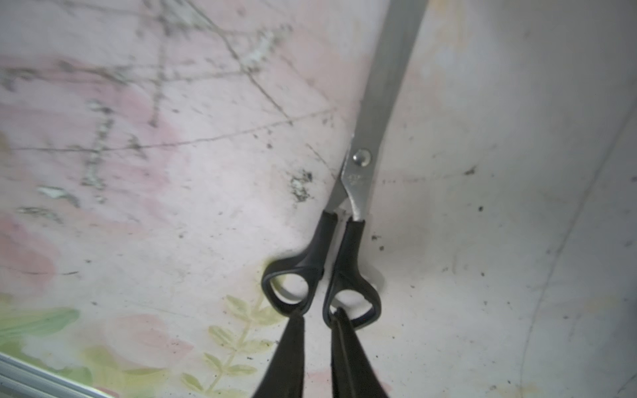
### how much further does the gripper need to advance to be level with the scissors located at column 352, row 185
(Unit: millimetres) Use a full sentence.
The along-axis distance from the fingertips to the scissors located at column 352, row 185 works out to 16 mm.

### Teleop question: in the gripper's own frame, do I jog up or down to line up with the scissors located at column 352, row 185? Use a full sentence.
To aim directly at the scissors located at column 352, row 185, the end effector must shift, in its own frame, up.

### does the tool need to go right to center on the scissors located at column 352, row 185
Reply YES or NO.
YES

